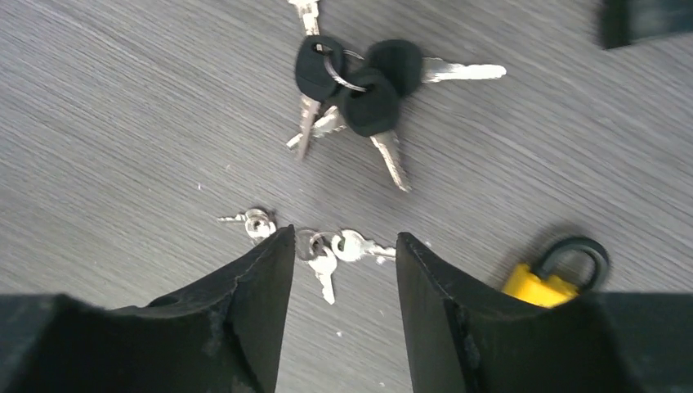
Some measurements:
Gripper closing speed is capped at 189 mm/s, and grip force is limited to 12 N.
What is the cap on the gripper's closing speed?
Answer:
The gripper's closing speed is capped at 189 mm/s.
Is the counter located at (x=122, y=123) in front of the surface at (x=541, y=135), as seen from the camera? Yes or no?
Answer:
no
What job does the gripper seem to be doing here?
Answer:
Picking up or sorting keys
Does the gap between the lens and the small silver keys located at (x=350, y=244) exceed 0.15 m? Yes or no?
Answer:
yes
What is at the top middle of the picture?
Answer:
A bunch of black-headed keys
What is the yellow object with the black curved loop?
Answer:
It looks like a padlock with a yellow body and a black shackle.
